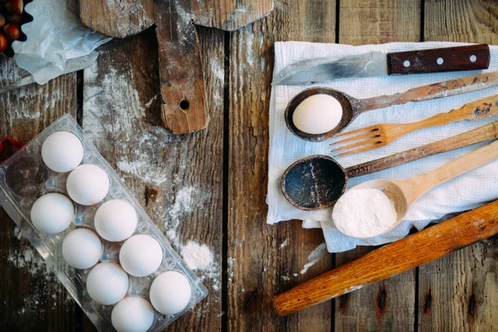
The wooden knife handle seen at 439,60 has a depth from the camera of 0.817 m.
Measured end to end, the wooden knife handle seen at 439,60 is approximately 0.115 m.
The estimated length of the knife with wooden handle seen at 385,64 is 0.246 m.
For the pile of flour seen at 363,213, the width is 0.072 m.
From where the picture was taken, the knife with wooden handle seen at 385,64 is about 0.823 m away.
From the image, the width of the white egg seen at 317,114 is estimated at 0.042 m.
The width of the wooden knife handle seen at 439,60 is 0.026 m.
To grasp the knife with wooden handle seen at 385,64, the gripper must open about 0.023 m.
